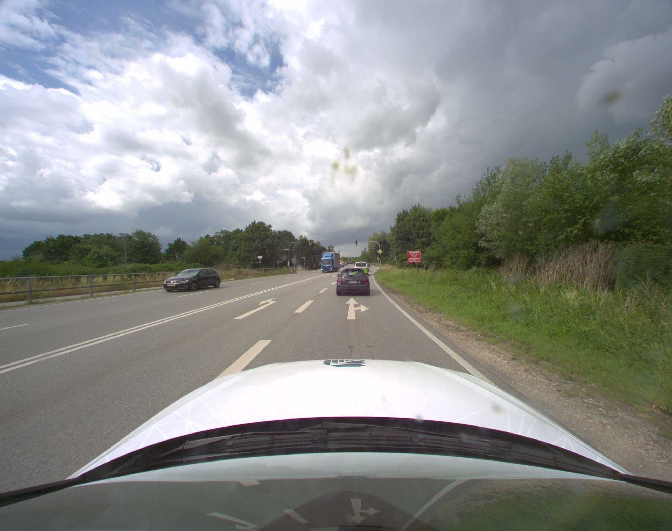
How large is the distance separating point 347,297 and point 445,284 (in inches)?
205

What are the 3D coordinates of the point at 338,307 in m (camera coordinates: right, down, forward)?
(-0.06, 1.57, 9.27)

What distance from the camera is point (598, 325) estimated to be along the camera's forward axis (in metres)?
4.90

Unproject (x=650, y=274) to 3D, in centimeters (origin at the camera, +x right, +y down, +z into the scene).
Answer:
(851, 29, 690)

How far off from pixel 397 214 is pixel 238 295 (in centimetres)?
3414

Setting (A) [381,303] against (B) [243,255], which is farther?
(B) [243,255]

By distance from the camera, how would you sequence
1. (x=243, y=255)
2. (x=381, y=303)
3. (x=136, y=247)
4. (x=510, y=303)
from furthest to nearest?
(x=136, y=247) → (x=243, y=255) → (x=381, y=303) → (x=510, y=303)

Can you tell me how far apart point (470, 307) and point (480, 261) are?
12995 millimetres

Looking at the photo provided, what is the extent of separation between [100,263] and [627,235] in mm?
67305

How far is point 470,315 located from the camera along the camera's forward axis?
284 inches

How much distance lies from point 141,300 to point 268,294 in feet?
19.2

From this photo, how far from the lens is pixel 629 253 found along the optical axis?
23.8ft

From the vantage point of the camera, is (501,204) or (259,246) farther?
(259,246)

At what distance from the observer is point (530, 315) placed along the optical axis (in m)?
6.28

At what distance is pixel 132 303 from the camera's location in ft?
35.6

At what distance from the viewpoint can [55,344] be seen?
5.07 metres

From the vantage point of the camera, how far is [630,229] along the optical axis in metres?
8.00

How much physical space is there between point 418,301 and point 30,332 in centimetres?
1161

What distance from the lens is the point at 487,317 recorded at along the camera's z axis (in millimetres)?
6934

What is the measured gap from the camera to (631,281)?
7.19 metres

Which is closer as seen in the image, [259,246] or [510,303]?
[510,303]

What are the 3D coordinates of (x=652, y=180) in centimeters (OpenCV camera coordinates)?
(965, -256, 778)

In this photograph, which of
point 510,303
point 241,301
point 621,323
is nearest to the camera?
point 621,323
